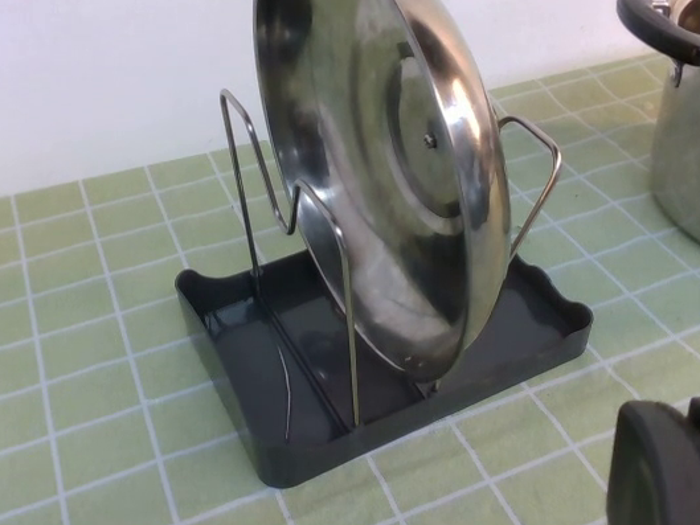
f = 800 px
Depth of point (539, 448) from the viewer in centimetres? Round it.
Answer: 40 centimeters
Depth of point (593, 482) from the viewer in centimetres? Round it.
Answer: 38 centimeters
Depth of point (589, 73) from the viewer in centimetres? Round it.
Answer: 69 centimeters
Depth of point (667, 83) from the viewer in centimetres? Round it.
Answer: 52 centimeters
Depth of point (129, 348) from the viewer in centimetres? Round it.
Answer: 46 centimeters
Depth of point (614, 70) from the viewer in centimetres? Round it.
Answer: 69 centimeters
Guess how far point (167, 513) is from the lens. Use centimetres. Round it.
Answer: 38 centimeters
